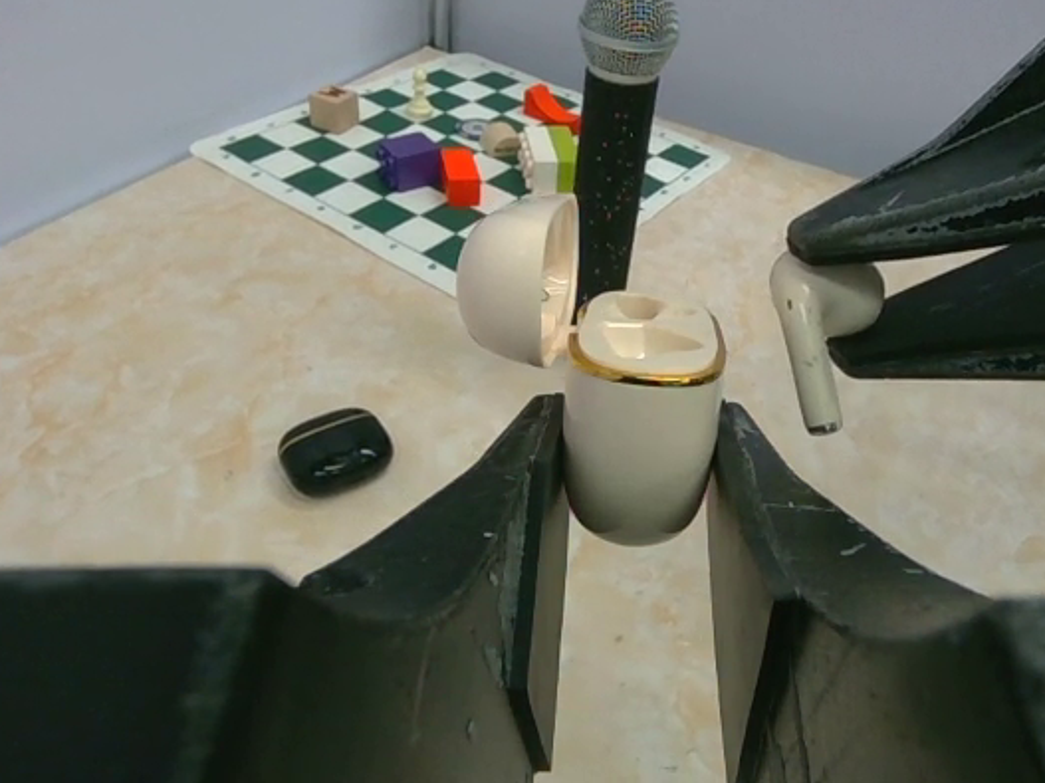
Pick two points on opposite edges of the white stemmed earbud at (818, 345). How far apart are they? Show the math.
Real size ≈ 2.5 cm
Edge pixels: (807, 428), (829, 269)
Size in the image = √((829 - 807)² + (428 - 269)²) = 161 px
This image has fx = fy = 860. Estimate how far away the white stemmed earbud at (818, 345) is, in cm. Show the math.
Distance from the camera = focal length × real size / size in the image = 860 × 2.5 / 161 = 13.4 cm
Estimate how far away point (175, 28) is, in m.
0.657
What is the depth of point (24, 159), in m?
0.585
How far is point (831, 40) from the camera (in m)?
0.802
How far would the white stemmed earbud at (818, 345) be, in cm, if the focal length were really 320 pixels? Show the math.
Distance from the camera = focal length × real size / size in the image = 320 × 2.5 / 161 = 5.0 cm
